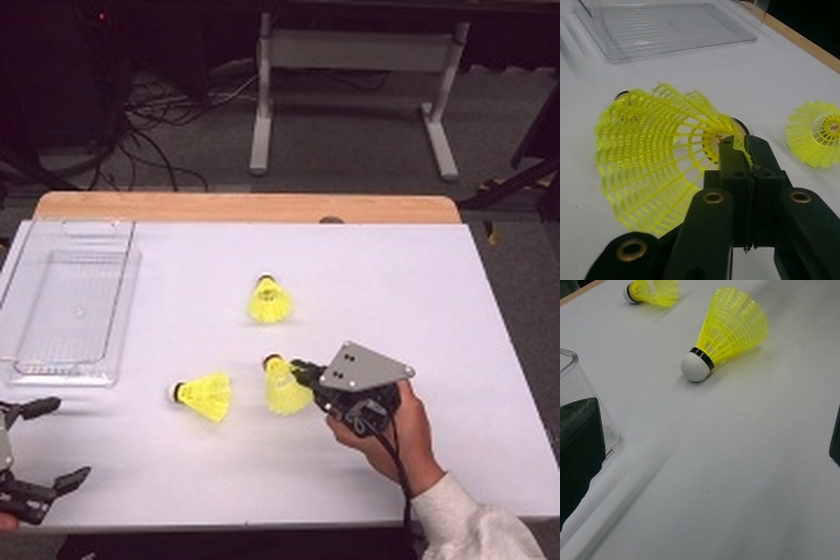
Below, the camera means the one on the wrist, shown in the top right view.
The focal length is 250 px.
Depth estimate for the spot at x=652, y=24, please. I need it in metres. 0.406
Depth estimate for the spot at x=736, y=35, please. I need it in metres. 0.425
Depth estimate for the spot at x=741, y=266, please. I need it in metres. 0.175
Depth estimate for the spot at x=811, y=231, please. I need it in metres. 0.056
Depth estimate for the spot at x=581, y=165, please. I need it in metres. 0.213
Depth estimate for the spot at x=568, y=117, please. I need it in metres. 0.246
